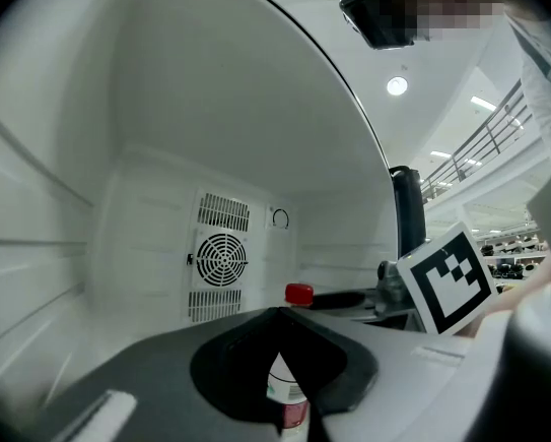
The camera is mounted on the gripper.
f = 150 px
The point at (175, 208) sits 19.1 centimetres from the camera.
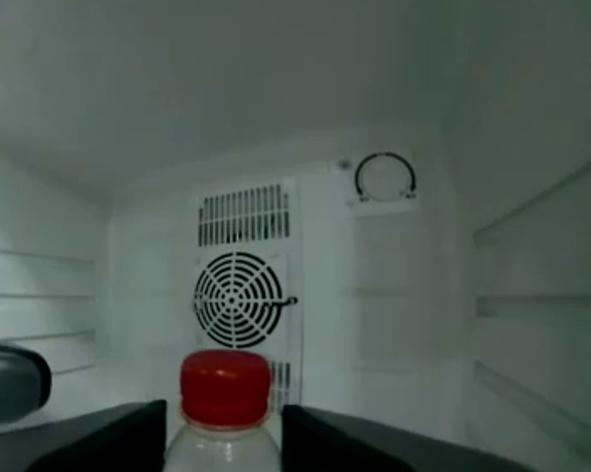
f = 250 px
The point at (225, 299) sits 19.6 centimetres from the camera.
